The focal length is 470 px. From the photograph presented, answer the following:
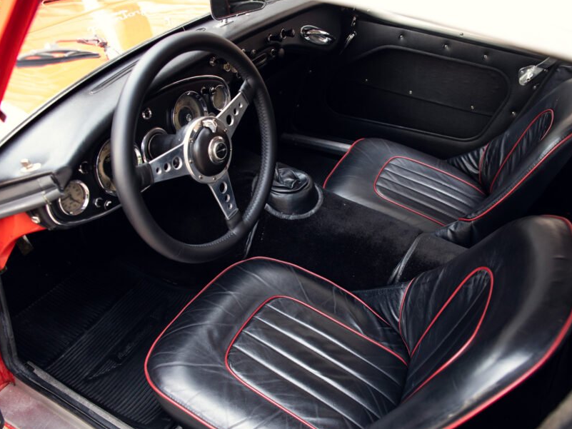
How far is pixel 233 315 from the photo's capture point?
1.34 m

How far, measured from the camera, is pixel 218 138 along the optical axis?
4.01ft

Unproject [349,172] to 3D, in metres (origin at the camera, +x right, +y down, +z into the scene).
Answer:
(0.27, -0.18, 2.02)

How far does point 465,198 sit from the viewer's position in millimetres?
1925

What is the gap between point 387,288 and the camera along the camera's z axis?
1441 mm

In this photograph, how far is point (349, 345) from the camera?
1.29 meters

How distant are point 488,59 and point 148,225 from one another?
1764 mm

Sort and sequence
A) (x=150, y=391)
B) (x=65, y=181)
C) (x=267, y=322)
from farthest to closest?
(x=150, y=391) → (x=267, y=322) → (x=65, y=181)

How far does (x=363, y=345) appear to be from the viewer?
4.22ft

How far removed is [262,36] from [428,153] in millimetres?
1103

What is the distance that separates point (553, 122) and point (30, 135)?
1460 mm

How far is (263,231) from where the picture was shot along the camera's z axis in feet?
6.01

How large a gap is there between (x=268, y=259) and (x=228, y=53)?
64cm

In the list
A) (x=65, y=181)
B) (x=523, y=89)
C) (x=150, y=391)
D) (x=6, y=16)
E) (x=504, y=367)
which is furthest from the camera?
(x=523, y=89)

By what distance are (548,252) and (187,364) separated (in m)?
0.89

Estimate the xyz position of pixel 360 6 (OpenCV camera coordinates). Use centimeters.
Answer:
(8, -23, 51)

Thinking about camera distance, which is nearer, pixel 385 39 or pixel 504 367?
pixel 504 367

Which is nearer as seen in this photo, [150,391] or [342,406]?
[342,406]

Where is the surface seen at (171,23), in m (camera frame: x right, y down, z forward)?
(-0.41, -0.68, 1.69)

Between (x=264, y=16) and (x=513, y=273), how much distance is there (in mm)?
1364

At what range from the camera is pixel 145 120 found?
49.7 inches

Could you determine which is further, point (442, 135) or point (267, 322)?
point (442, 135)

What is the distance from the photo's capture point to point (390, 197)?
6.24 ft
